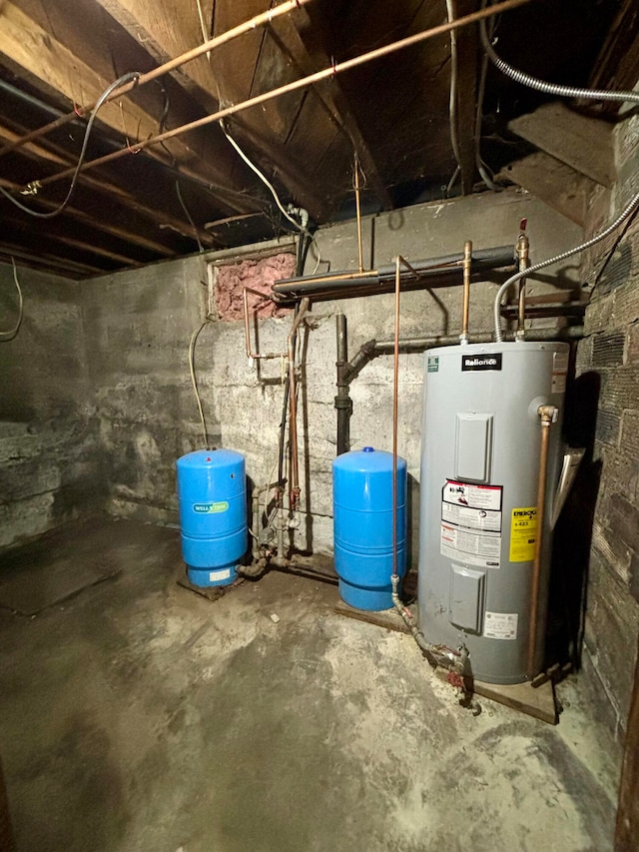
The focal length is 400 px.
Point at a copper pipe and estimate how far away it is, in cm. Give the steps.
Pixel: (395, 414)
Endpoints: (395, 575), (398, 255)
Apparent size = sqrt((398 - 395)^2 + (575 - 255)^2) = 320 px
Actual size: about 140.3 cm
Distance from the camera = focal length * actual size / apparent size = 400 * 140.3 / 320 = 175.4 cm
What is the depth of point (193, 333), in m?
2.888
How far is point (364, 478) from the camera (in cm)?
194.6
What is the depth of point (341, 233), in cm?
235.7
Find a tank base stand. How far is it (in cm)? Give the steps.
Pixel: (366, 597)
Endpoints: (339, 591), (391, 602)
Apparent size = sqrt((391 - 339)^2 + (602 - 591)^2) = 53 px
Actual size: about 27.8 cm
Distance from the camera = focal length * actual size / apparent size = 400 * 27.8 / 53 = 209.8 cm
